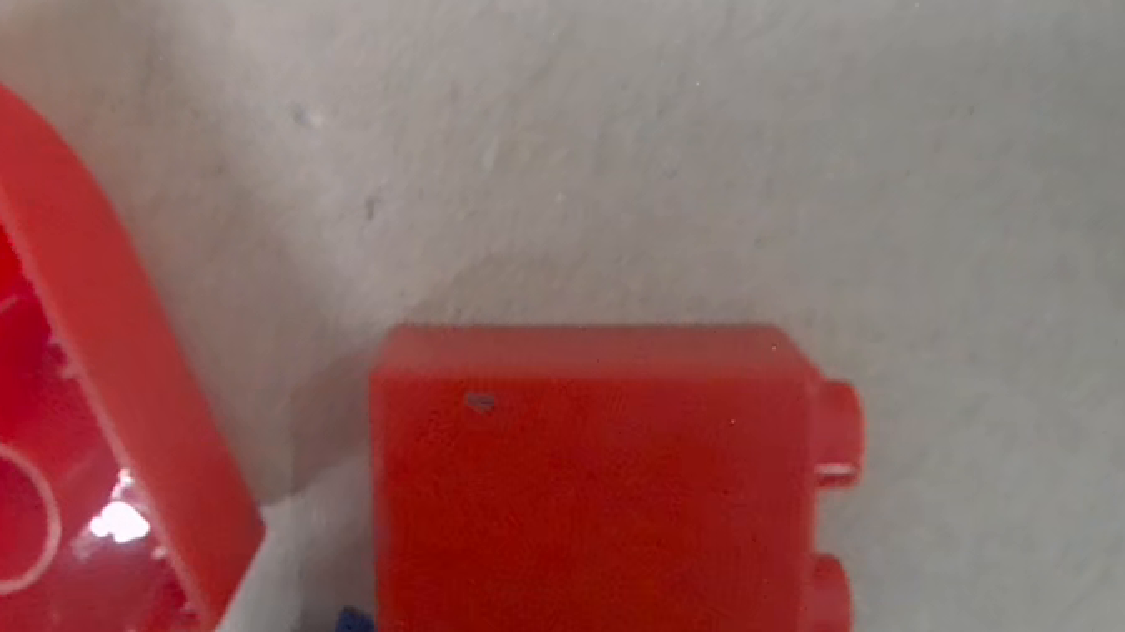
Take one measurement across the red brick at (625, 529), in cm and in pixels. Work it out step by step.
Real span ≈ 3.9 cm
Edges: (375, 529), (816, 529)
Span in pixels = 816 - 375 = 441 px
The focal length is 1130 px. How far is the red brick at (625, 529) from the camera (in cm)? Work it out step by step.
Depth = focal length × real span / span in pixels = 1130 × 3.9 / 441 = 10.0 cm
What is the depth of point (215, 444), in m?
0.11
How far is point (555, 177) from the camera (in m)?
0.11
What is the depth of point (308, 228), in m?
0.11
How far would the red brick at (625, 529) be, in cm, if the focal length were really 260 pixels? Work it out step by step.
Depth = focal length × real span / span in pixels = 260 × 3.9 / 441 = 2.3 cm
